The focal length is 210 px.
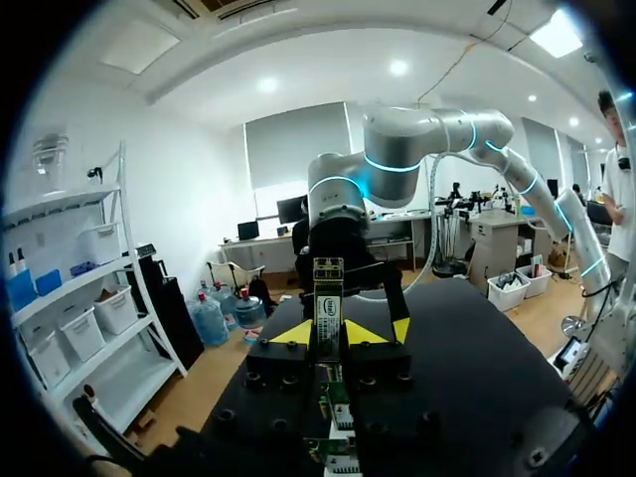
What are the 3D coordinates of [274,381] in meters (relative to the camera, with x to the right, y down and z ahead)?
(-0.021, 0.055, 0.068)

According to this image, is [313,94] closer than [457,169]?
Yes

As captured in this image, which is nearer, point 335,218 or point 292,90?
point 335,218

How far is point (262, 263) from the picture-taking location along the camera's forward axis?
3372 mm

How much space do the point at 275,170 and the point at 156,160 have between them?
71.82 inches

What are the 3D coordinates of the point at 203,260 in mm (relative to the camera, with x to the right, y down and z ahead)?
(-1578, 226, 2305)

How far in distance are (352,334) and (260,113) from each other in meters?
3.44

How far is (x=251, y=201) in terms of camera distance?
10.490ft

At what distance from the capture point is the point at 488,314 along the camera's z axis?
421mm

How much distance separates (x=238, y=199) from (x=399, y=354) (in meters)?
3.58

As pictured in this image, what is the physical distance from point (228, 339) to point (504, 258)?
2.75 metres

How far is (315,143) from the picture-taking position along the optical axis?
2.86m

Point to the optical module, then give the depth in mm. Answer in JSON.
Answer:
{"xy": [328, 293], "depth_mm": 106}

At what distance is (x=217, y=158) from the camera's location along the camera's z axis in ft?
8.83

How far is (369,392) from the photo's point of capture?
64 mm

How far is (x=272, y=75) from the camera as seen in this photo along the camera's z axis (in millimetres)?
1686

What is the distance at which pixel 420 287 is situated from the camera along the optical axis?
2.219 ft

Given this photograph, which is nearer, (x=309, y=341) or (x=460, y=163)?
(x=309, y=341)
